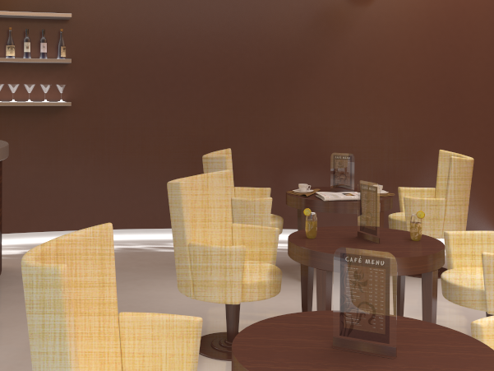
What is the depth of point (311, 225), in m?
4.202
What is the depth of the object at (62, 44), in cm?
724.4
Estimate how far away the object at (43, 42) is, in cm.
719.8
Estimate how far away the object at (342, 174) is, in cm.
611.4
